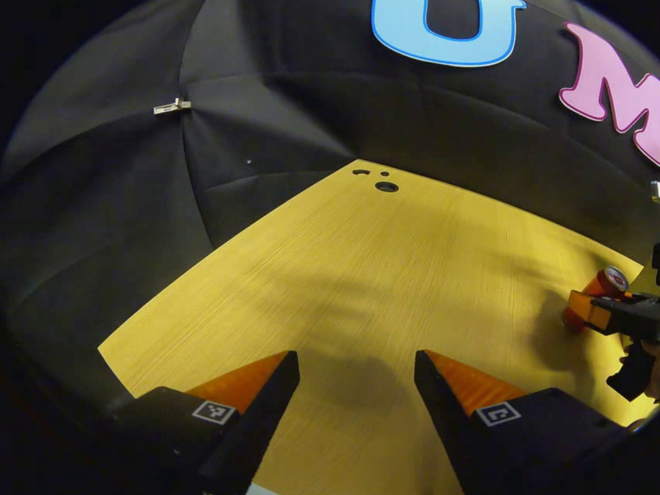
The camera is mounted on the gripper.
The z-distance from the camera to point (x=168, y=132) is 18.6 in.
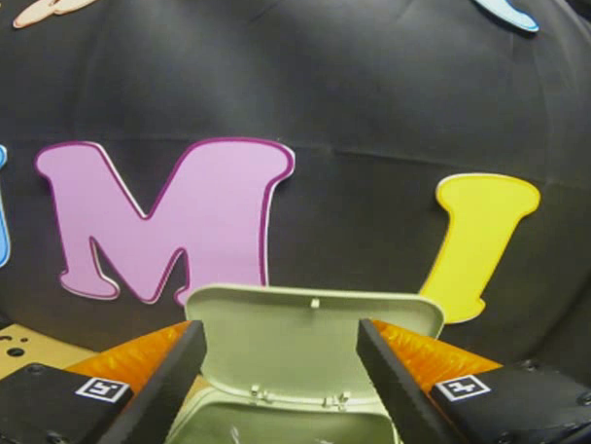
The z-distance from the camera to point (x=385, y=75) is 11.4 in.
